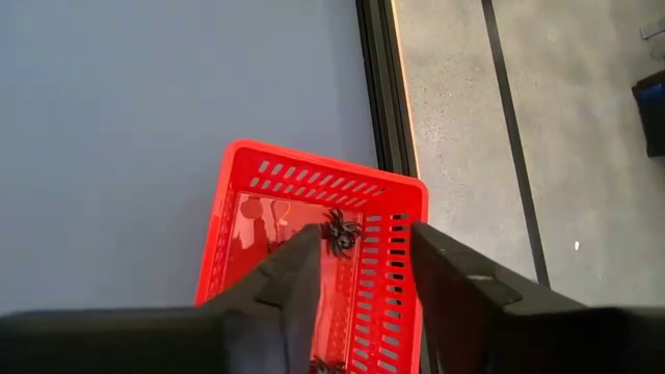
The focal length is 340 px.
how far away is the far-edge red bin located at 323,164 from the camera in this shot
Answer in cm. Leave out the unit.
17.2
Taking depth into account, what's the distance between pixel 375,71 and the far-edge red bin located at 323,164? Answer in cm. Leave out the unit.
11.6
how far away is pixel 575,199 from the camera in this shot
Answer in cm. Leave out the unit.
157.8
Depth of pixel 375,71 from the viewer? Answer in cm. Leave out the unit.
25.1
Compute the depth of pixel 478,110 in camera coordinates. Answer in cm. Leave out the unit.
141.2
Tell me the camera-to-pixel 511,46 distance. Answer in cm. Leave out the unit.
155.8
